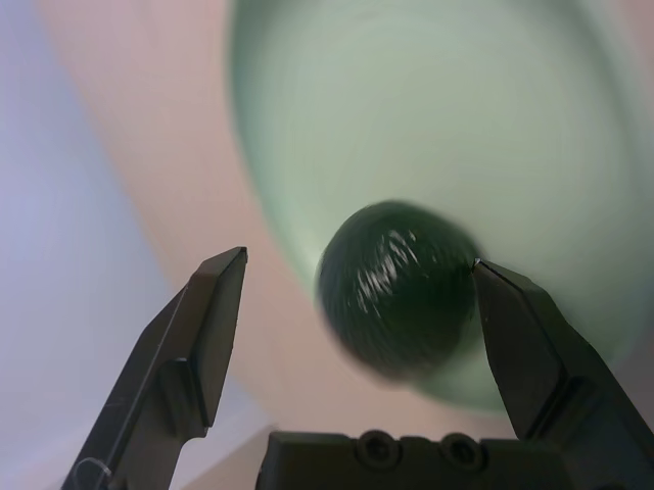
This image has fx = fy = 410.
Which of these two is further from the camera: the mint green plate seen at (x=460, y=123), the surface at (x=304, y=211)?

The surface at (x=304, y=211)

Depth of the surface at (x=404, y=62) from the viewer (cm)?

13.9cm

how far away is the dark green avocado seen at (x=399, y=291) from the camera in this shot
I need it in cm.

12.3cm

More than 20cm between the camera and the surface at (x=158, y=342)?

No

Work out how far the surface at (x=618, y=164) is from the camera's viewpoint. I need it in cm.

10.0cm

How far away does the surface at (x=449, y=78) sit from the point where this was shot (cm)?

12.8cm

